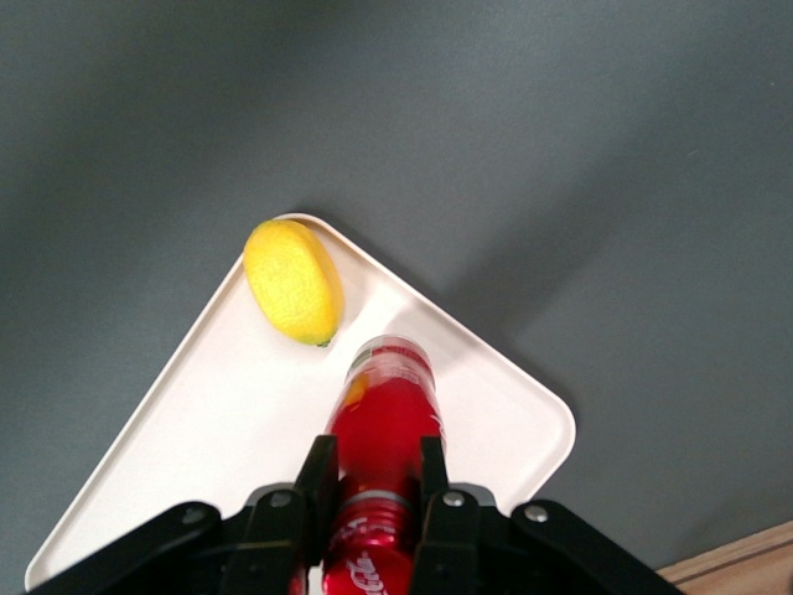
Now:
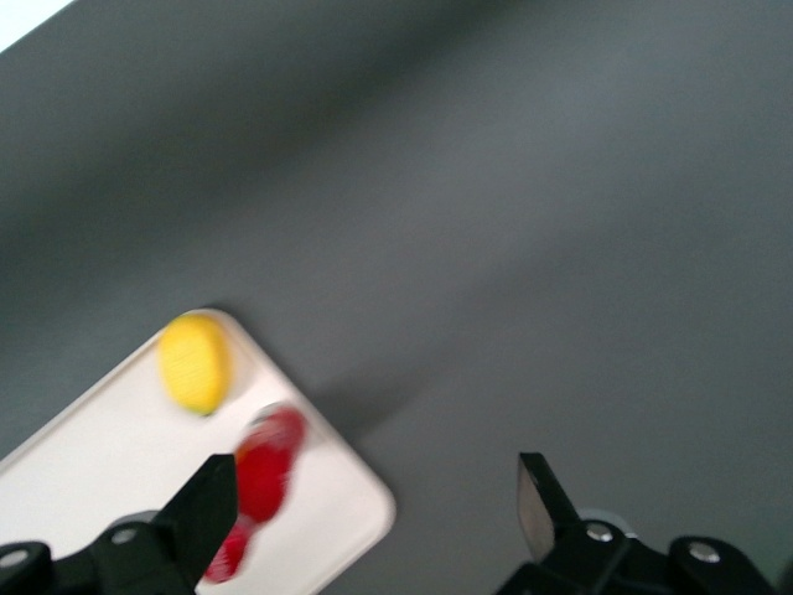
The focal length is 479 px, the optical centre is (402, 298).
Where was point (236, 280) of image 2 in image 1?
[315, 171]
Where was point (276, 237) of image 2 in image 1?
[352, 101]
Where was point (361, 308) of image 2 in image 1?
[480, 169]
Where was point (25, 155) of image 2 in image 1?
[30, 75]
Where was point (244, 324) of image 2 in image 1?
[339, 224]
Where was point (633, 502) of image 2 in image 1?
out of view
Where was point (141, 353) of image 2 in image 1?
[228, 288]
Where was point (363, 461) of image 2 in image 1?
[523, 365]
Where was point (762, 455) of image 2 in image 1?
out of view
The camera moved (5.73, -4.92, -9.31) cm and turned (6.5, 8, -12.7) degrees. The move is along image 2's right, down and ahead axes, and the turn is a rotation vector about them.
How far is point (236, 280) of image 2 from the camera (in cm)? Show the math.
Match in image 1: (315, 171)
Lens distortion: small
Without the rotation = (315, 171) rotated by (-6.5, -8, 12.7) degrees = (272, 201)
Parallax in y = 201 - 280 = -79 px
Pixels from centre = 201 - 298 = -97 px
Depth = (focal length × move down - pixels from centre × move ahead) / parallax = (479 × (-4.92) - (-97) × (-9.31)) / (-79) = (-2356.68 - 903.07) / (-79) = -3259.75 / (-79) = 41.3 cm
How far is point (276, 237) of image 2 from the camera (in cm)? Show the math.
Match in image 1: (352, 101)
Lens distortion: small
Without the rotation = (352, 101) rotated by (-6.5, -8, 12.7) degrees = (325, 146)
Parallax in y = 146 - 237 = -91 px
Pixels from centre = 146 - 298 = -152 px
Depth = (focal length × move down - pixels from centre × move ahead) / parallax = (479 × (-4.92) - (-152) × (-9.31)) / (-91) = (-2356.68 - 1415.12) / (-91) = -3771.8 / (-91) = 41.4 cm
